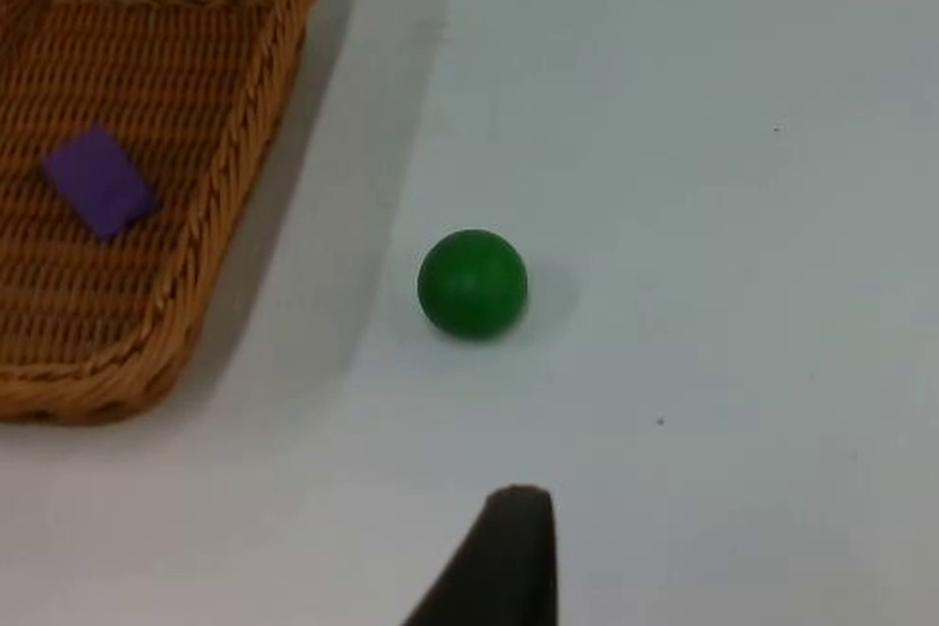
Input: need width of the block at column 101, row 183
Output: 3.0 centimetres.
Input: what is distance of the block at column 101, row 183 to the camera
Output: 48.7 centimetres.
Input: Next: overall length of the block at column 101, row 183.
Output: 4.2 centimetres.
